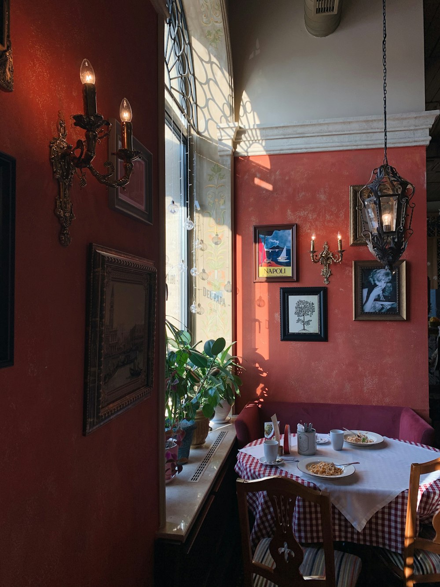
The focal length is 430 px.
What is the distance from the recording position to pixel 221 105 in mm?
3844

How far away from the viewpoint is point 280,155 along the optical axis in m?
3.79

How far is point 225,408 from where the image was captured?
141 inches

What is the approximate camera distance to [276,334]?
3.76m

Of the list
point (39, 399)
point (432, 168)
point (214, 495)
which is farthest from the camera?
point (432, 168)

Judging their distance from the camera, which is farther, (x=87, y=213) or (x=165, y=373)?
(x=165, y=373)

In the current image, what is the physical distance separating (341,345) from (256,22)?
296 centimetres

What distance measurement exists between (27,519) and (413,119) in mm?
3741

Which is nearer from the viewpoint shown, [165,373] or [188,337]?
[165,373]

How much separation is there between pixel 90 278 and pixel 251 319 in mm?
2631

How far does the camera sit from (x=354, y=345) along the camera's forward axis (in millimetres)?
3627

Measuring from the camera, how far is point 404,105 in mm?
3566

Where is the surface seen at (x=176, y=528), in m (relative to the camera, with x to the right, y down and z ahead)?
(-0.19, 1.01, 1.85)

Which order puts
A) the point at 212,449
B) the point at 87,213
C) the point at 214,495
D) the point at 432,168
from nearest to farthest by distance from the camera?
the point at 87,213, the point at 214,495, the point at 212,449, the point at 432,168

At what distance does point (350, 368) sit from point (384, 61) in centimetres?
242

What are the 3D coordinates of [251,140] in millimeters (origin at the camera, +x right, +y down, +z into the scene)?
(284, -1361, 3822)

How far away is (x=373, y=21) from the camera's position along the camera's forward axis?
364 cm

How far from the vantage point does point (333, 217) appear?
3.68 m

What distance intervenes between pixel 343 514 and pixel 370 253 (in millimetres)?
2157

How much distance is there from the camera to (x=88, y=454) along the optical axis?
1306 mm

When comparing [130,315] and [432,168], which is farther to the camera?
[432,168]

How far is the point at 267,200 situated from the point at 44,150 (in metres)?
2.90

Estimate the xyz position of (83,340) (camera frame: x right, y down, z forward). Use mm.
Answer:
(-406, 138, 1276)
